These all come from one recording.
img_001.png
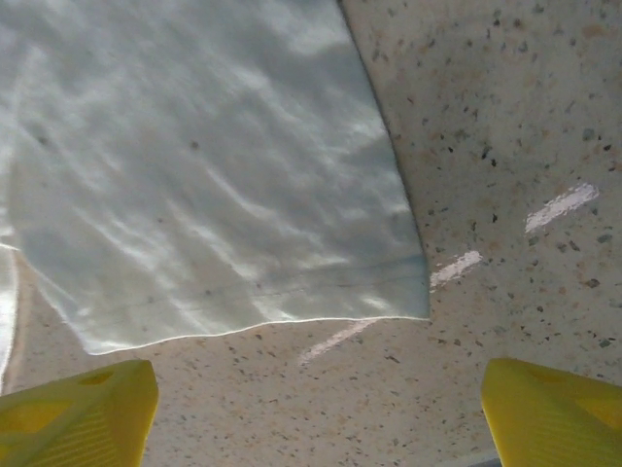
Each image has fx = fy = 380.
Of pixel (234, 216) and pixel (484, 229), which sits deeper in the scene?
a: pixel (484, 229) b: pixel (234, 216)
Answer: b
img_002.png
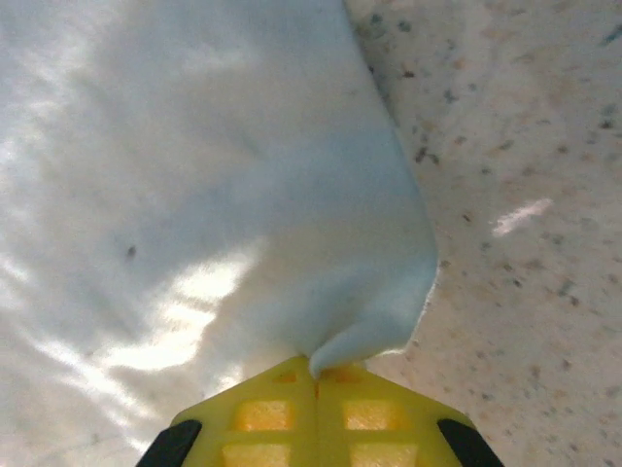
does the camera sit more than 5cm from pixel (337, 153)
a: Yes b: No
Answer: a
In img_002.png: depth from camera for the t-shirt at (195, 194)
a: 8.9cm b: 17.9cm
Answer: a
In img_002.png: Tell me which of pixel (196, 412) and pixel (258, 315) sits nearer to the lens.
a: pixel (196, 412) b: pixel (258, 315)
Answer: a
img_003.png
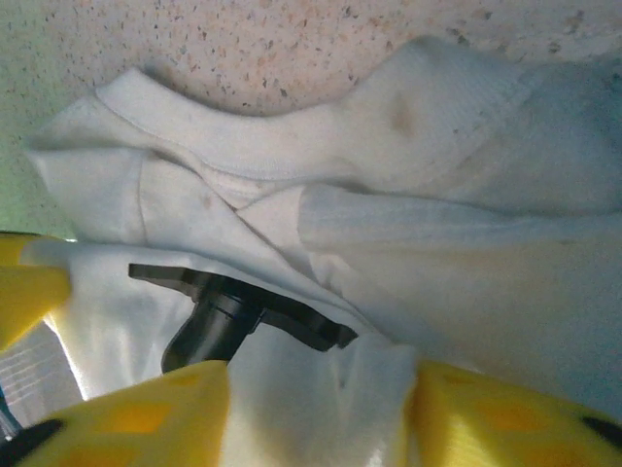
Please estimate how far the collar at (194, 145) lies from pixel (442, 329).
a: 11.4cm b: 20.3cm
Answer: a
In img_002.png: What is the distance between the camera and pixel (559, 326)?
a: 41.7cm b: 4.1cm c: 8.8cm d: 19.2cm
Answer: c
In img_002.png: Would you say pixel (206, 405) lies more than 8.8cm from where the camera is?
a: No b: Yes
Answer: a
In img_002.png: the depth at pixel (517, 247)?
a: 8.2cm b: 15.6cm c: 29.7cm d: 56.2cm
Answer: a
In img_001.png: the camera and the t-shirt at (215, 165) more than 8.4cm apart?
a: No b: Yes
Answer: b
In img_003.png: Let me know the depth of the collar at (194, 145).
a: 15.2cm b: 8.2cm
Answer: a
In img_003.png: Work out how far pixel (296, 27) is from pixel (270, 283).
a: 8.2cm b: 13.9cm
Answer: a
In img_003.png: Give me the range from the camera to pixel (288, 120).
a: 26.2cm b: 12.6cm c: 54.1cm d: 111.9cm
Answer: b
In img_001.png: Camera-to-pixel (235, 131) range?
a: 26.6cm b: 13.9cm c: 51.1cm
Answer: b
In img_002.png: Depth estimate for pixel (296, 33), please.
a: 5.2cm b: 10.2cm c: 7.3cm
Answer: c
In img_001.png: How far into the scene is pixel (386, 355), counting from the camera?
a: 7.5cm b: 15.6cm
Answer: b
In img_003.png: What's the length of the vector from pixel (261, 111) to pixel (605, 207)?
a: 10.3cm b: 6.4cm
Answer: a
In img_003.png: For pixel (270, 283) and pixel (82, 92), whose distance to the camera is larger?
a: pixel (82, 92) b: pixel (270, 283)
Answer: a
